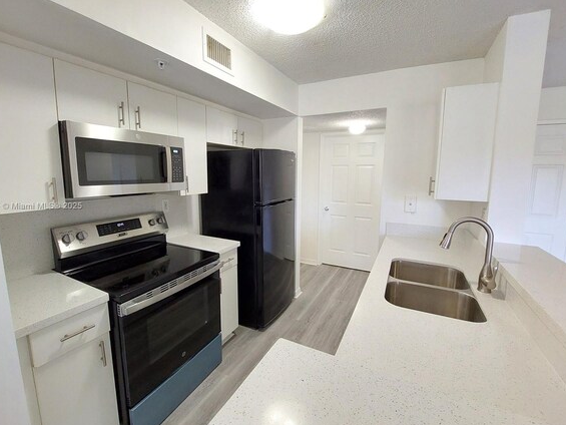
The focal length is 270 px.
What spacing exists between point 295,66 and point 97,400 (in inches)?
100.0

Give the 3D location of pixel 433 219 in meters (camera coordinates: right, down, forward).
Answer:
(1.29, 0.05, 2.35)

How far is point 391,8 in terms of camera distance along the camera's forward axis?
1.43 metres

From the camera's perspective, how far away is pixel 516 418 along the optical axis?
601 millimetres

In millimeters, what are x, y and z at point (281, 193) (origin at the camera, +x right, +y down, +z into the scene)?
(-16, -183, 2560)

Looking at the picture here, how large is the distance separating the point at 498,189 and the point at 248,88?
1.77 metres

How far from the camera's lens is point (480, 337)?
1.00 metres

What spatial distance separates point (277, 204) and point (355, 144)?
193cm

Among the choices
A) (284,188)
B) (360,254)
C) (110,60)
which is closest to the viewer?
(110,60)

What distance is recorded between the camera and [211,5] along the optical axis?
1.39 m

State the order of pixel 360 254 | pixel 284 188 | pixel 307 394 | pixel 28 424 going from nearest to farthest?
pixel 307 394 → pixel 28 424 → pixel 284 188 → pixel 360 254

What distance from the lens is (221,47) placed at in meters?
1.63

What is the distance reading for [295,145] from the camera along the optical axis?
2.85m

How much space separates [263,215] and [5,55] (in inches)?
67.5

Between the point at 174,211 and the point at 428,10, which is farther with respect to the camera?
the point at 174,211

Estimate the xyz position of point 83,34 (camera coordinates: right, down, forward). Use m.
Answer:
(-0.86, -0.76, 1.10)

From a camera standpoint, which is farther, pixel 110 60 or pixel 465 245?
pixel 465 245

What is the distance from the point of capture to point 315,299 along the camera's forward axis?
3163 millimetres

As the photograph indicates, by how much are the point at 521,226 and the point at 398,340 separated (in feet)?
4.37

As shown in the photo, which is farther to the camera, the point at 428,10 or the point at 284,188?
the point at 284,188

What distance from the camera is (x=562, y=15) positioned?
1.51 metres

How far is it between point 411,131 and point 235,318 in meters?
2.23

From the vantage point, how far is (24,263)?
4.51 feet
